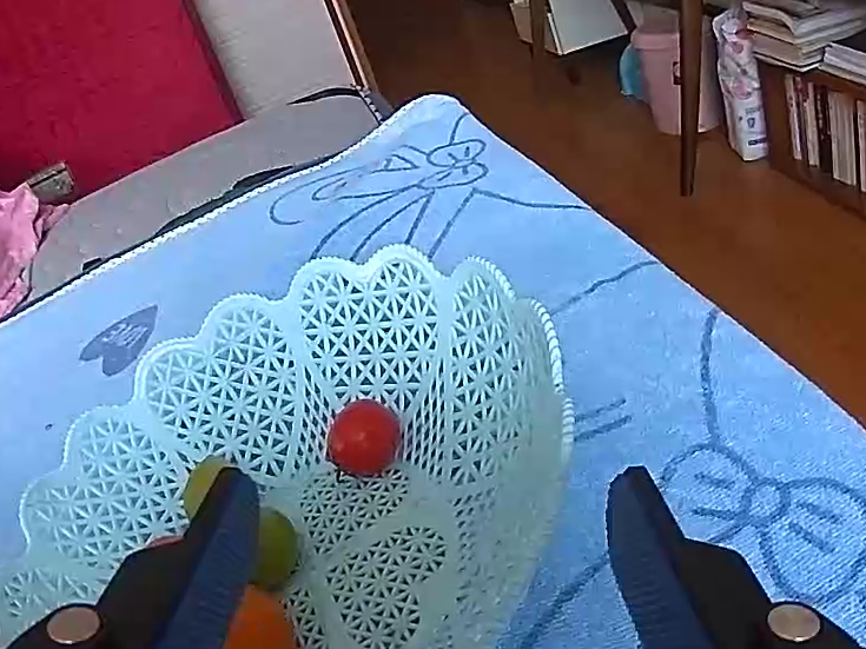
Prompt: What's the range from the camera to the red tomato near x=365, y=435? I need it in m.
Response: 0.256 metres

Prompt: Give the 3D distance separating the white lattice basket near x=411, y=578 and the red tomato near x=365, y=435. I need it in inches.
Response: 2.2 inches

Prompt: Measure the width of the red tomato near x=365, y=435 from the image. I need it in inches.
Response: 1.0 inches

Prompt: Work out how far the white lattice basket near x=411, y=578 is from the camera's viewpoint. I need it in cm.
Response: 22.1 centimetres

